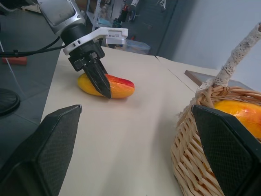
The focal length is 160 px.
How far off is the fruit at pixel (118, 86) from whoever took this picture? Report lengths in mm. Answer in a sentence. In this image, the depth of the fruit at pixel (118, 86) is roughly 300 millimetres.
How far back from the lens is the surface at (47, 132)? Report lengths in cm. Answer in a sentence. Looking through the camera, the surface at (47, 132) is about 6.3 centimetres away.
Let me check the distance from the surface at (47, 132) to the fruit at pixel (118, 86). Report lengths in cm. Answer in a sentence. The direct distance between the surface at (47, 132) and the fruit at pixel (118, 86) works out to 24.0 centimetres.
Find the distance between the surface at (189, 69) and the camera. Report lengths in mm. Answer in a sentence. The estimated depth of the surface at (189, 69) from the camera is 706 millimetres.
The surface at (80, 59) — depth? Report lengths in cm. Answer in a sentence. From where the picture was taken, the surface at (80, 59) is about 27.2 centimetres away.
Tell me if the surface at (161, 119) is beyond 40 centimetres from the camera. No.
